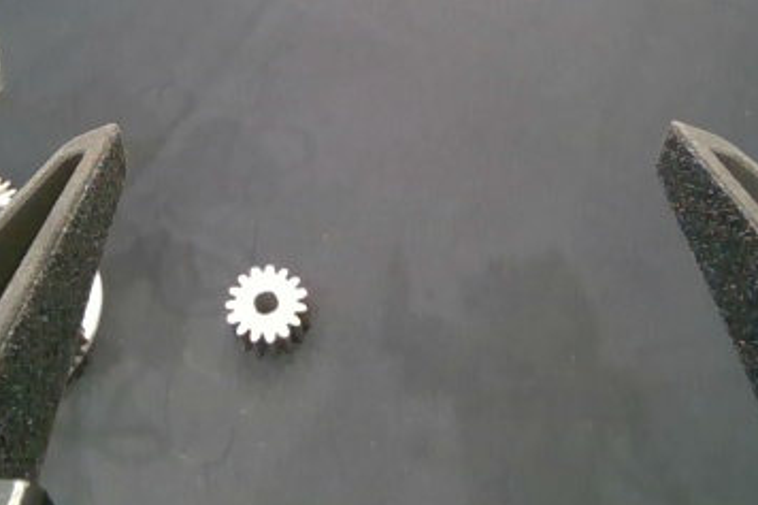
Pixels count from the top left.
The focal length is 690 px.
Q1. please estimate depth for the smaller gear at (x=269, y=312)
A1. Approximately 0.453 m.

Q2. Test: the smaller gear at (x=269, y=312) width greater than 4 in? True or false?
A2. False.

